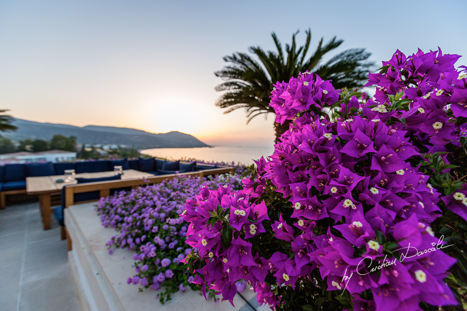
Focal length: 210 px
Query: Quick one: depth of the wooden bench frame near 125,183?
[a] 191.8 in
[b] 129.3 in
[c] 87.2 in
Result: c
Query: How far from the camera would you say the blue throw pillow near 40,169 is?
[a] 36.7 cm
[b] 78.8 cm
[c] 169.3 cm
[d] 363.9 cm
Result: d
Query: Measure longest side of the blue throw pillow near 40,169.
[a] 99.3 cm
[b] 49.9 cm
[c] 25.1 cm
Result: b
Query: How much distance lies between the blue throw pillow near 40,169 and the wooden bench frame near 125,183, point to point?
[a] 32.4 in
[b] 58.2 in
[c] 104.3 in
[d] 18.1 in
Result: c
